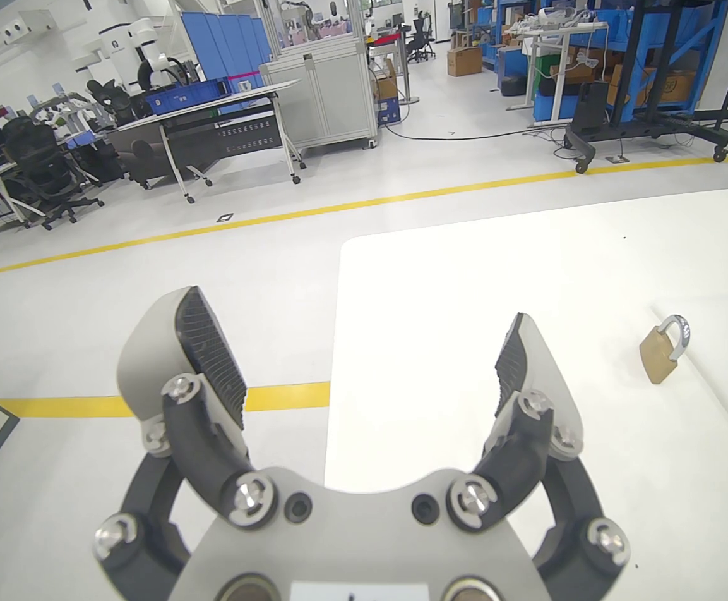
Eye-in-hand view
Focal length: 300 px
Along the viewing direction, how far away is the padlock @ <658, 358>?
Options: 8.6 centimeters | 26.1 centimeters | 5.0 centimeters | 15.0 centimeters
26.1 centimeters
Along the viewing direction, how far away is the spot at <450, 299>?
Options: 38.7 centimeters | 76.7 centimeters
38.7 centimeters
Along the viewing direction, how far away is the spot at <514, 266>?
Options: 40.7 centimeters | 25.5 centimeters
40.7 centimeters
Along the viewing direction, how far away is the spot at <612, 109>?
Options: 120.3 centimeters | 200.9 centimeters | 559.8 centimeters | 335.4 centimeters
200.9 centimeters
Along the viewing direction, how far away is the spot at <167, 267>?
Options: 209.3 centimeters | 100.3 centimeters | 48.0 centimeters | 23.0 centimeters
209.3 centimeters
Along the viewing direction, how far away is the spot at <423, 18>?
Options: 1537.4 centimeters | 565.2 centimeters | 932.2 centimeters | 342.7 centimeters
565.2 centimeters
